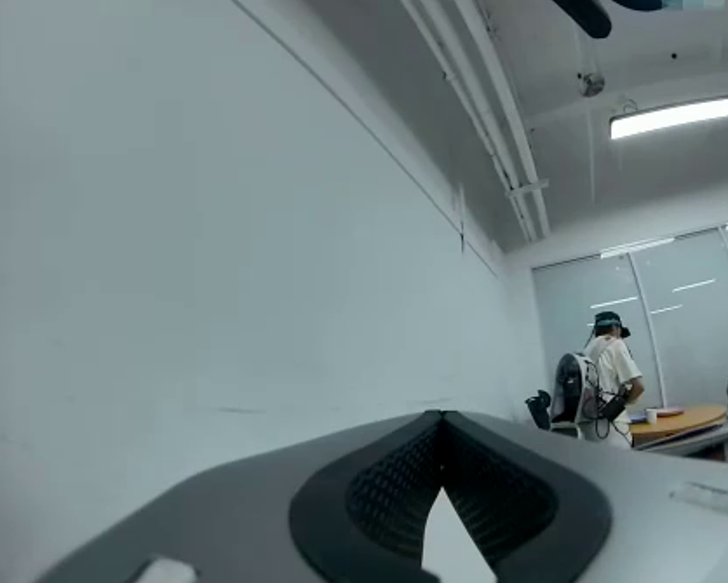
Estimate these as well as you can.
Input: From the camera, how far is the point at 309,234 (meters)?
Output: Its depth is about 0.718 meters.
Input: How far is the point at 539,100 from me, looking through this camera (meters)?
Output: Roughly 1.712 meters.
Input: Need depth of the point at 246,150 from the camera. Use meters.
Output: It's 0.604 meters away.
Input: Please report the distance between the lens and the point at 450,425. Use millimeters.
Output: Roughly 93 millimeters.
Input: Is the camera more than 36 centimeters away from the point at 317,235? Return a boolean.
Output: True
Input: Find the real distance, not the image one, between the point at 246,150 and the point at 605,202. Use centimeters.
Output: I get 302.7 centimeters.
